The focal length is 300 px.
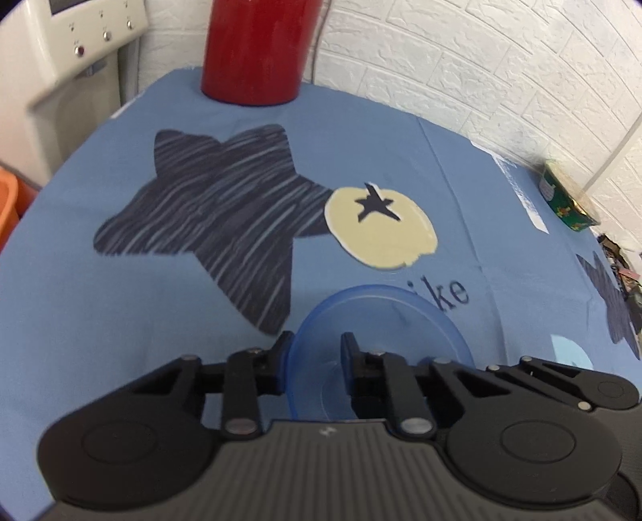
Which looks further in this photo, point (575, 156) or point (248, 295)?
point (575, 156)

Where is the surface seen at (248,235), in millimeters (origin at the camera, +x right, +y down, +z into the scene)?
(-59, -22, 206)

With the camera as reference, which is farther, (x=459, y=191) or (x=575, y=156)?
(x=575, y=156)

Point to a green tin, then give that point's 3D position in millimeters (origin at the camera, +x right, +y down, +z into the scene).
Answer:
(570, 200), at (413, -114, 386)

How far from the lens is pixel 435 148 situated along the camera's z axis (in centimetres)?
38.2

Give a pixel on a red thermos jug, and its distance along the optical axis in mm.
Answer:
[257,52], 270 mm

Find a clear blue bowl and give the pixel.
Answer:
(381, 321)

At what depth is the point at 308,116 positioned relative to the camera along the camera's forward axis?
1.091 feet

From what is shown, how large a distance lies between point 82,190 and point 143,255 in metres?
0.102

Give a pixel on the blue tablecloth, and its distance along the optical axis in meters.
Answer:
[120,301], 0.150 meters

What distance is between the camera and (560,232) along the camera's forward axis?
0.392 m

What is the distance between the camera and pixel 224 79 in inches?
11.41

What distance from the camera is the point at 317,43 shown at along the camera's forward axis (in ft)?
1.146

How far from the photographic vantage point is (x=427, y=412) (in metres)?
0.064

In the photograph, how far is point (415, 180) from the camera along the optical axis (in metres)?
0.313

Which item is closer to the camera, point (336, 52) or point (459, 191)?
point (459, 191)

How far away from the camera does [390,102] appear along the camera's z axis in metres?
0.431

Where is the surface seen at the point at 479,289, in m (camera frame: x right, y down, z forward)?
(0.133, 0.020, 0.245)

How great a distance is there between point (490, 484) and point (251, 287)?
0.168 metres

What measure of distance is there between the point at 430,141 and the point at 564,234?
284mm

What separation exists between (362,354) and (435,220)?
8.18 inches
